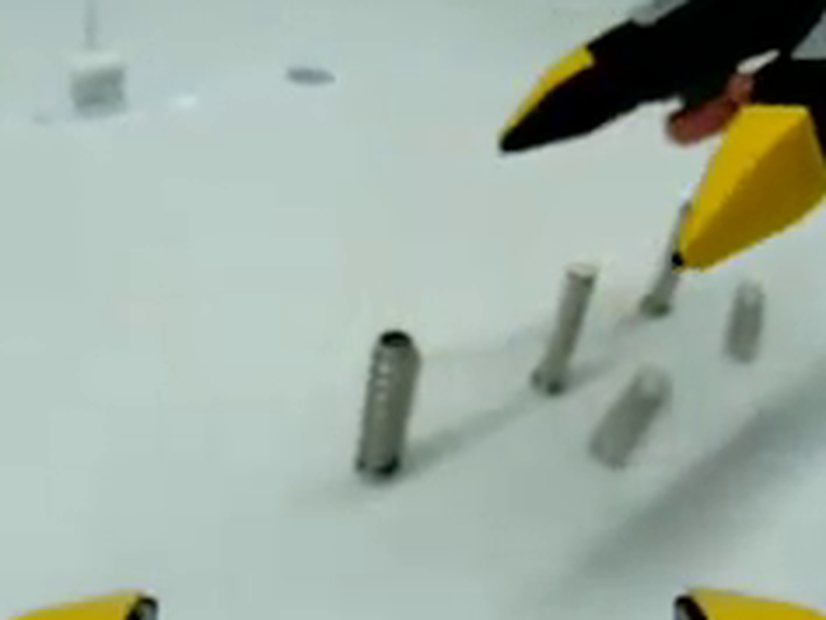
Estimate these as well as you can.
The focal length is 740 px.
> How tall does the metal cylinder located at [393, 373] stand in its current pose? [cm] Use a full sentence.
The metal cylinder located at [393, 373] rises 5.6 cm from the tabletop.
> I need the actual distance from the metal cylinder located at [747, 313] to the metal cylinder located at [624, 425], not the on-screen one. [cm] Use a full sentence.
distance from the metal cylinder located at [747, 313] to the metal cylinder located at [624, 425] is roughly 11.6 cm
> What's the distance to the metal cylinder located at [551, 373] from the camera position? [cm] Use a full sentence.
The camera is separated from the metal cylinder located at [551, 373] by 29.0 cm.
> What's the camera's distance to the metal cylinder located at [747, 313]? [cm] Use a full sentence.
The depth of the metal cylinder located at [747, 313] is 33.9 cm.
